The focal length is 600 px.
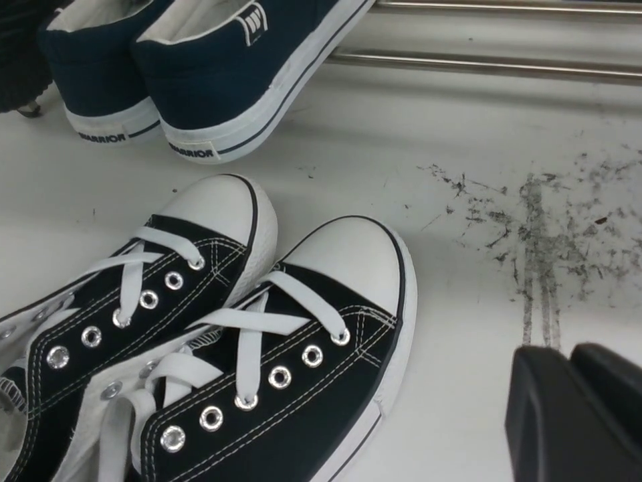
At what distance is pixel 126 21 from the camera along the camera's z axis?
0.34m

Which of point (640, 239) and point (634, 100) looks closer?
point (640, 239)

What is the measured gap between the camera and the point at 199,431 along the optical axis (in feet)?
0.81

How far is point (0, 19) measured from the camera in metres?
0.40

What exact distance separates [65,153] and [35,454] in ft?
1.06

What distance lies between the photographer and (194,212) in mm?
358

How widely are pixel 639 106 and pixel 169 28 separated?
0.32 m

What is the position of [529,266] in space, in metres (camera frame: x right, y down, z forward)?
(0.122, 0.015, 0.358)

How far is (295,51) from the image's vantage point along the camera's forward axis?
1.215 ft

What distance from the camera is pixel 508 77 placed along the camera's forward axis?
47.4cm

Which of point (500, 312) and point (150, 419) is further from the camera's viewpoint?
point (500, 312)

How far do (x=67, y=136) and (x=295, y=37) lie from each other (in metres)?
0.26

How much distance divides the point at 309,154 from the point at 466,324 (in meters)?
0.18

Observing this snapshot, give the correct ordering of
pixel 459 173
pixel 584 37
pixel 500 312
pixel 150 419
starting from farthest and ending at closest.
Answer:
pixel 584 37 → pixel 459 173 → pixel 500 312 → pixel 150 419

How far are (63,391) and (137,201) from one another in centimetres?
22.1

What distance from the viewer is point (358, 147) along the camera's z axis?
0.45m

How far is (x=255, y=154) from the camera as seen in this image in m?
0.47

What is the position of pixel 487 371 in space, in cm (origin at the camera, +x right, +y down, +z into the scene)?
(8.7, 6.8, 31.9)

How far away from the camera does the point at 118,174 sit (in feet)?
1.58

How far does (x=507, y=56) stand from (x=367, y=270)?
273 mm

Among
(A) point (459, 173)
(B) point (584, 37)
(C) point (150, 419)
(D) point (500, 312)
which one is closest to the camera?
(C) point (150, 419)

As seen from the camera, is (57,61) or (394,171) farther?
(394,171)

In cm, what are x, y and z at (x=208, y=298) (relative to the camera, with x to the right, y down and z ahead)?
(-6.2, 3.2, 33.1)
